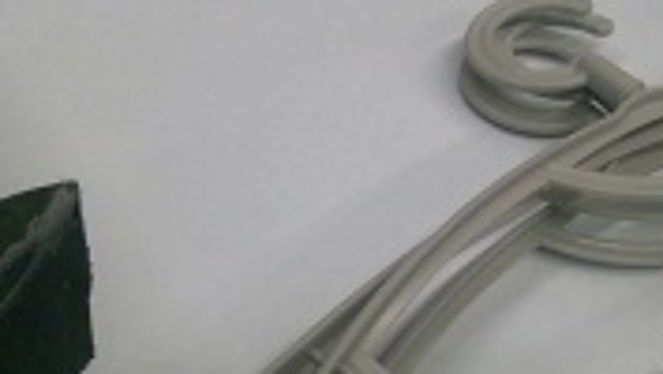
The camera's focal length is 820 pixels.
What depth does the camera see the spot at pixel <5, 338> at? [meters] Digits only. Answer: 0.075
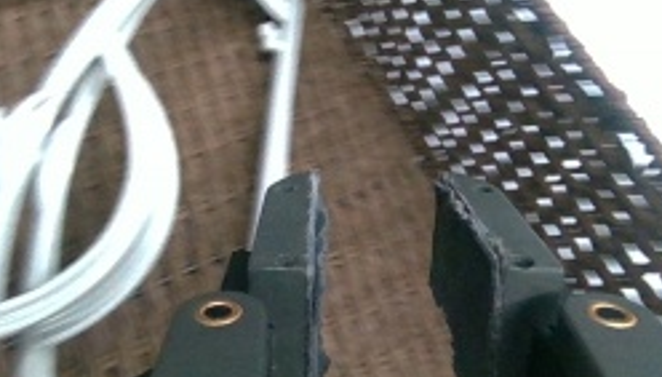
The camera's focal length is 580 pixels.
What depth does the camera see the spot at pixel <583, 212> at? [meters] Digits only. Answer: 0.232
